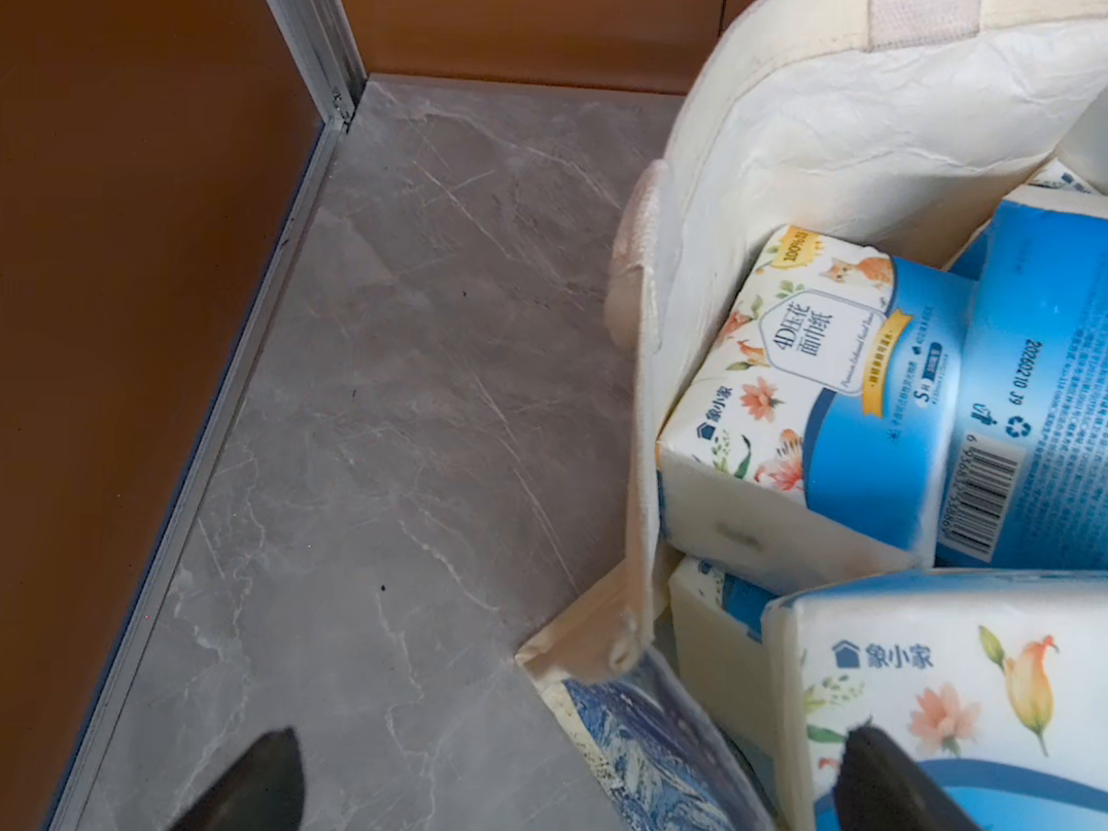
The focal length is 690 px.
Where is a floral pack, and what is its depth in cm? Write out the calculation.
Location: (805, 436)
Edges: (684, 393), (949, 434)
Apparent size = √((949 - 684)² + (434 - 393)²) = 268 px
True size ≈ 9.0 cm
Depth = focal length × true size / apparent size = 690 × 9.0 / 268 = 23.2 cm
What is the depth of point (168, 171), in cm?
45.2
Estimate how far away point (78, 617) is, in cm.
40.7
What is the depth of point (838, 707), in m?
0.160
